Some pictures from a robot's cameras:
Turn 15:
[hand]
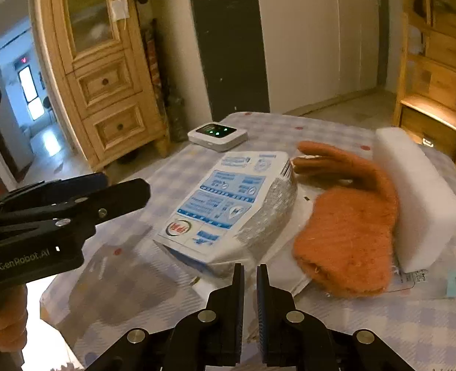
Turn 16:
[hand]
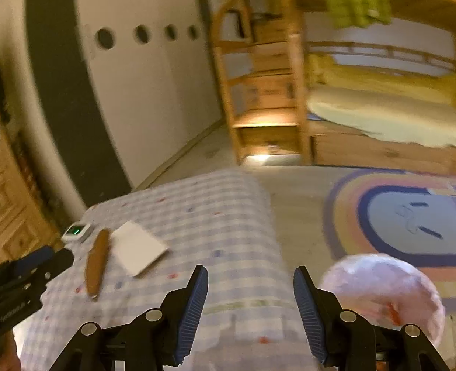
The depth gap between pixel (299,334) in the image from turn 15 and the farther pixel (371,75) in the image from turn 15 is 65.5 in.
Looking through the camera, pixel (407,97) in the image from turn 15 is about 36.9 in away.
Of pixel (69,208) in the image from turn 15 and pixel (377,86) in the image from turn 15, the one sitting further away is pixel (377,86) in the image from turn 15.
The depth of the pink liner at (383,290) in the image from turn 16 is 15.3 in.
